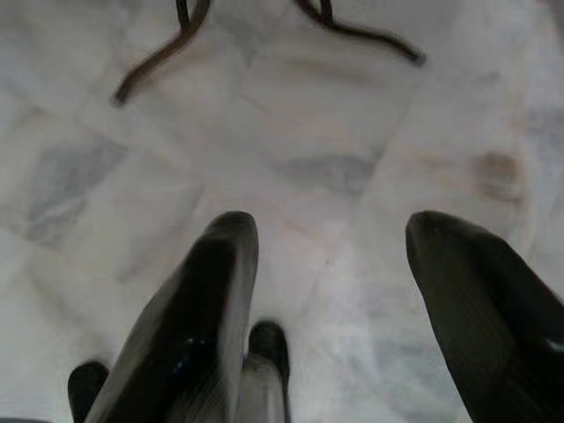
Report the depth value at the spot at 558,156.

Approximately 72.2 cm.

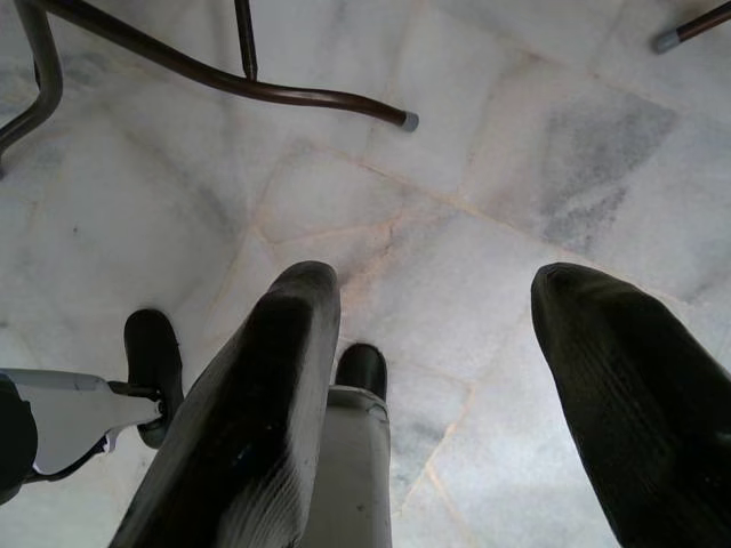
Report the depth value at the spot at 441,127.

Approximately 67.9 cm.

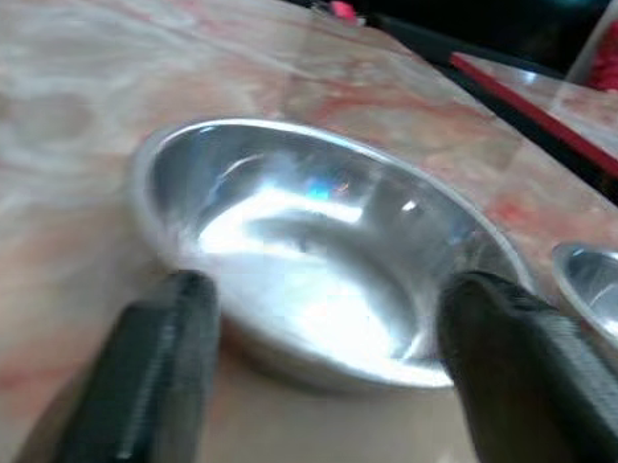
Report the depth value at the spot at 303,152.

Approximately 28.4 cm.

